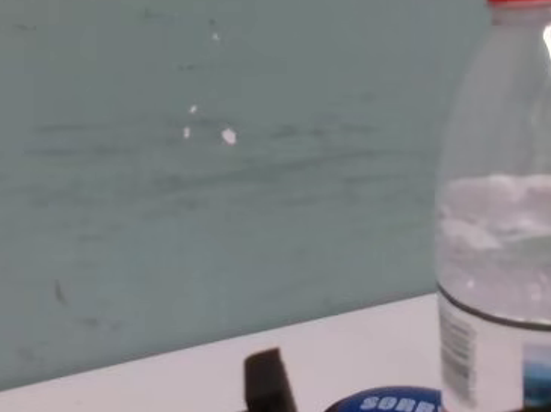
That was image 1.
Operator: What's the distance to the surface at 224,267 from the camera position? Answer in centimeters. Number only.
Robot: 54.2
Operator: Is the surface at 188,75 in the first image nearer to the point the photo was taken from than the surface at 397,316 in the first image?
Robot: Yes
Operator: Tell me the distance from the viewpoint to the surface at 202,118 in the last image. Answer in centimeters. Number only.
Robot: 51.4
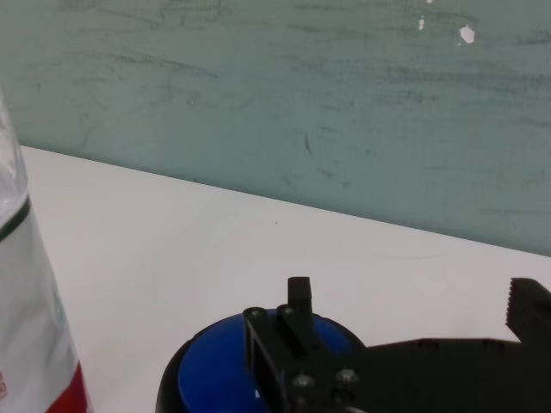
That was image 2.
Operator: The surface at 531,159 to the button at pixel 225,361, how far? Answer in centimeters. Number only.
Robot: 21.0
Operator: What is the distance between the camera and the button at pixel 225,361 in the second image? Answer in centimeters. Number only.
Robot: 18.6
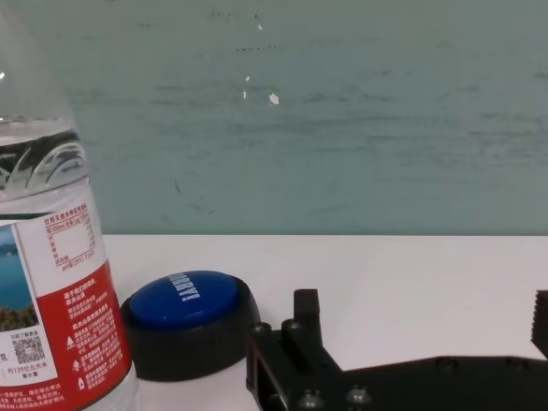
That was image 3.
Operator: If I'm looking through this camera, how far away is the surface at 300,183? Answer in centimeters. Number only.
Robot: 50.4
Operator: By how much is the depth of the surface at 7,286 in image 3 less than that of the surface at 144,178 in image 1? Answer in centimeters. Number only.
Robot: 29.2
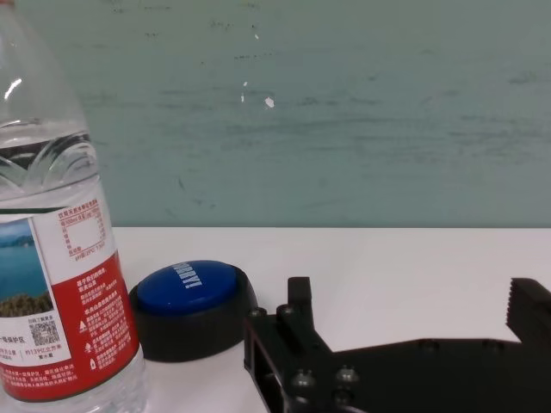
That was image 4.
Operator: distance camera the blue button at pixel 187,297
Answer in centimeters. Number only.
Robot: 31.7
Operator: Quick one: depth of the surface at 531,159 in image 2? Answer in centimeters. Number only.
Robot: 29.5
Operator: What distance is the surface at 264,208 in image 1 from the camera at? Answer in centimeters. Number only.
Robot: 54.5
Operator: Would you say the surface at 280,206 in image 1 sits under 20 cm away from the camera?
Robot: No
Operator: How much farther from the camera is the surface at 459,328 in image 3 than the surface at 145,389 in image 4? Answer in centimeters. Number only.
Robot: 6.2
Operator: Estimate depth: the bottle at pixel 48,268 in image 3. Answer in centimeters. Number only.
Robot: 22.0
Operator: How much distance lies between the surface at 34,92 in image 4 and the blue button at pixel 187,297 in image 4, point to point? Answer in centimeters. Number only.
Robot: 15.1
